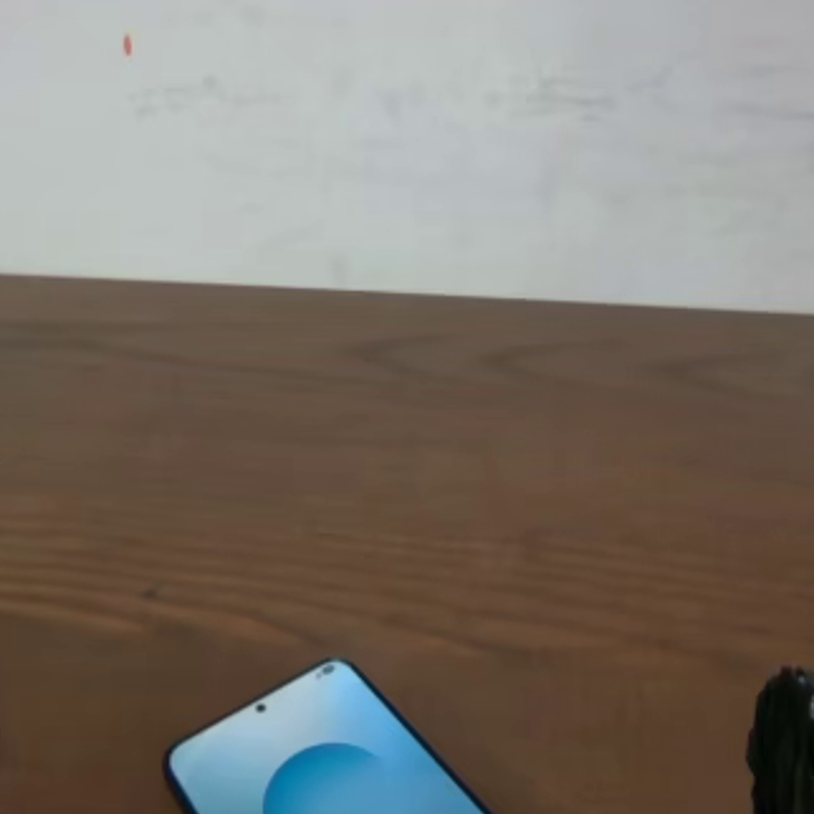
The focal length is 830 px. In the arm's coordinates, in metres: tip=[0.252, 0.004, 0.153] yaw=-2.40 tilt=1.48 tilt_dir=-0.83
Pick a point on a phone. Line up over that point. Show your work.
Phone: pixel (317, 789)
Spot straight below the gripper: below the image
Error right in the image ≈ -0.011 m
Error up in the image ≈ 0.094 m
Image right, in the arm's axes = (cos(yaw), sin(yaw)) = (cos(-2.40), sin(-2.40)) = (-0.737, -0.675)
Image up, in the arm's axes = (-sin(yaw), cos(yaw)) = (0.675, -0.737)
Move = error right · image right + error up · image up = -0.011 · (-0.737, -0.675) + 0.094 · (0.675, -0.737) = (0.072, -0.062) m
New position = tip + move = (0.252, 0.004) + (0.072, -0.062) = (0.324, -0.058) m
Length of the move = √(0.072² + (-0.062)²) = 0.095 m
Already lined up (within 0.02 m)? 0.095 ≥ 0.02, so no
